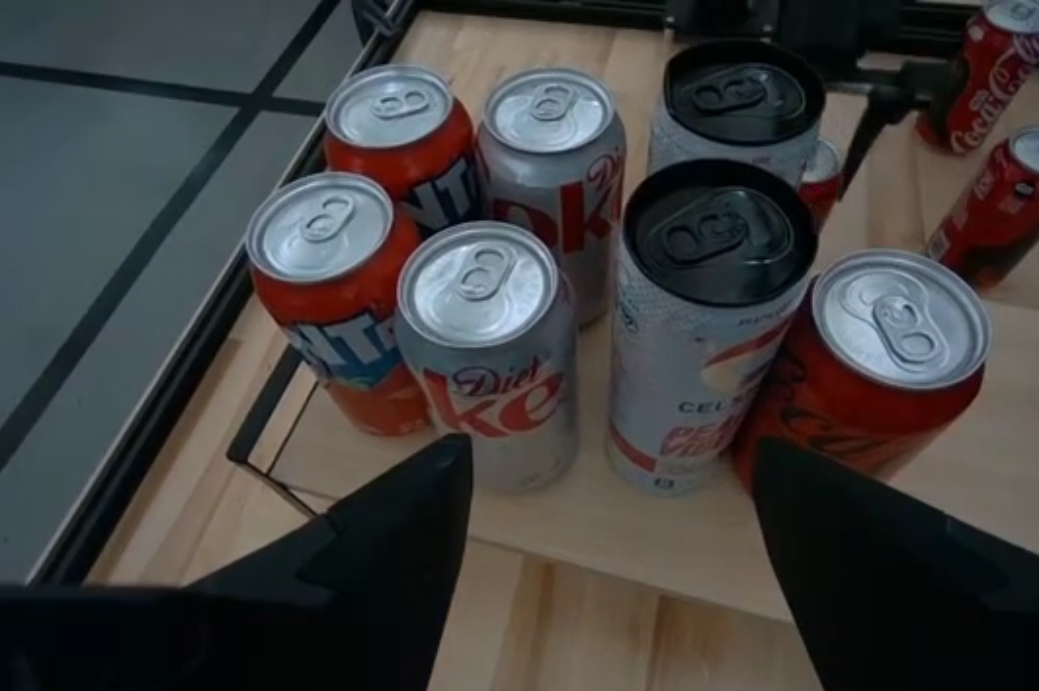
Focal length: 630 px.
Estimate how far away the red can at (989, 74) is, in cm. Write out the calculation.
True size ≈ 6.0 cm
Edge pixels: (958, 56), (1016, 91)
Size in pixels = √((1016 − 958)² + (91 − 56)²) = 68 px
Distance = focal length × true size ÷ size in pixels = 630 × 6.0 ÷ 68 = 55.6 cm
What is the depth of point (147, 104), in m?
2.01
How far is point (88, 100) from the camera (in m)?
2.03
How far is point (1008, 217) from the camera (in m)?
0.45
